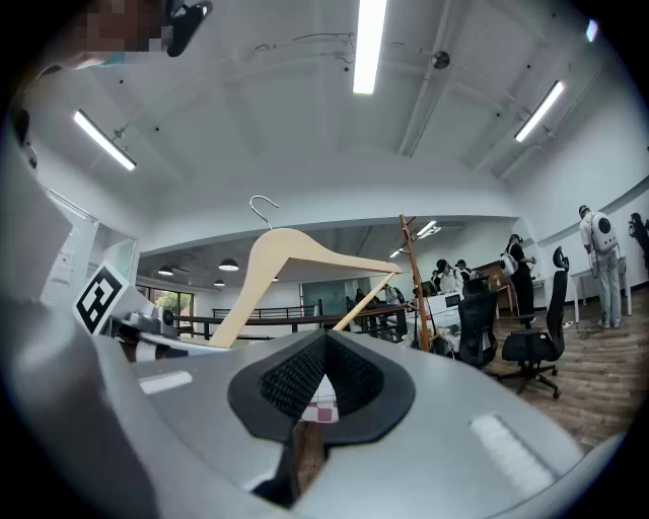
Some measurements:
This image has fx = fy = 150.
camera-to-point at x=320, y=253 distance:
0.21 metres.
measured depth of the point at x=254, y=283:
0.16 metres.
camera-to-point at x=189, y=214 distance:
2.03 metres.
depth to the point at x=237, y=276:
5.60 metres.
